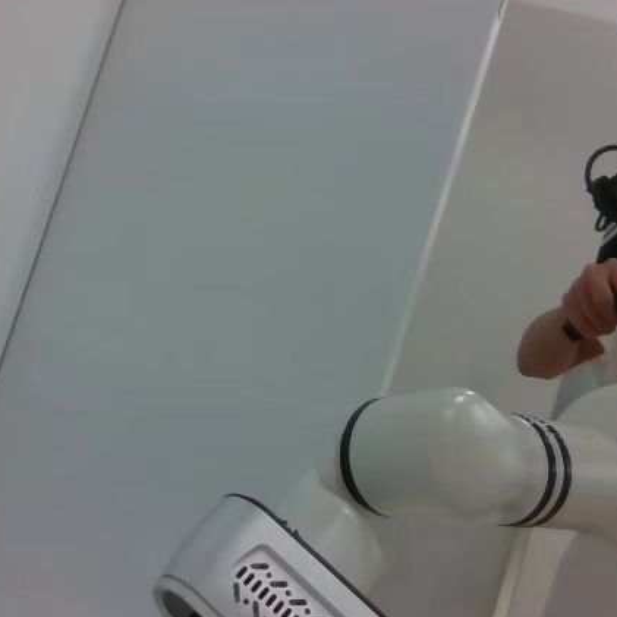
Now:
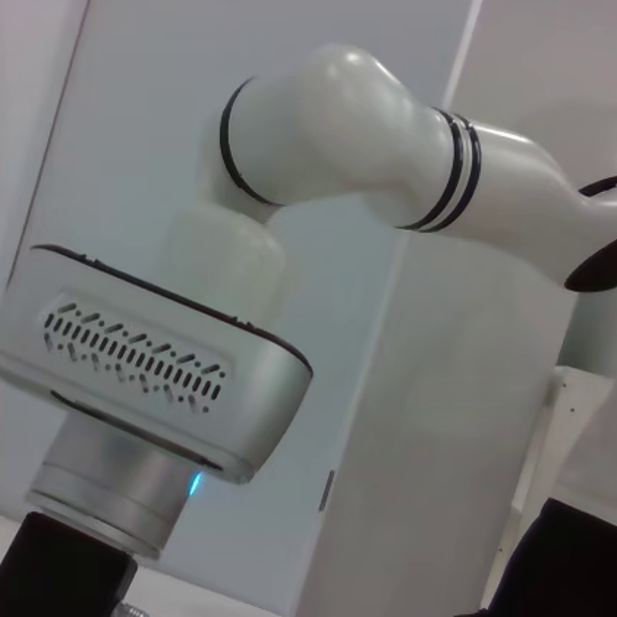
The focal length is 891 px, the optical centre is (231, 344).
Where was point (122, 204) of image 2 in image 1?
[109, 317]
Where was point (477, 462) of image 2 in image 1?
[456, 576]
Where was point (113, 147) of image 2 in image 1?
[103, 260]
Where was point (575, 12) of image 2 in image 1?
[546, 135]
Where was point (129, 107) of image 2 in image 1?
[120, 222]
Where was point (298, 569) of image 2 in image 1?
out of view
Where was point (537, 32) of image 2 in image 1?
[510, 153]
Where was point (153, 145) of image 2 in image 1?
[143, 260]
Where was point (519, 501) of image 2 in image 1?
out of view
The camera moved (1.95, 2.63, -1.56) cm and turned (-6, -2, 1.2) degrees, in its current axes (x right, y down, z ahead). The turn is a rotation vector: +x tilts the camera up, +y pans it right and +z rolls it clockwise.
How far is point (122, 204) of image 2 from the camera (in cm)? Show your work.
Match in image 1: (109, 317)
Lens distortion: small
With the camera's turn undone = (109, 317) rotated by (6, 2, -1.2) degrees = (138, 226)
Parallax in y = 226 − 204 = 22 px
Pixels from centre = 226 − 344 = -118 px
Depth = (focal length × move down − pixels from centre × move ahead) / parallax = (891 × 2.63 − (-118) × (-1.56)) / 22 = (2343.33 − 184.08) / 22 = 2159.25 / 22 = 98.1 cm
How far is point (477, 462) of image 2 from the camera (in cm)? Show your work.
Match in image 1: (456, 576)
Lens distortion: small
With the camera's turn undone = (456, 576) rotated by (6, 2, -1.2) degrees = (488, 475)
Parallax in y = 475 − 462 = 13 px
Pixels from centre = 475 − 344 = 131 px
Depth = (focal length × move down − pixels from centre × move ahead) / parallax = (891 × 2.63 − 131 × (-1.56)) / 13 = (2343.33 − (-204.36)) / 13 = 2547.69 / 13 = 196.0 cm
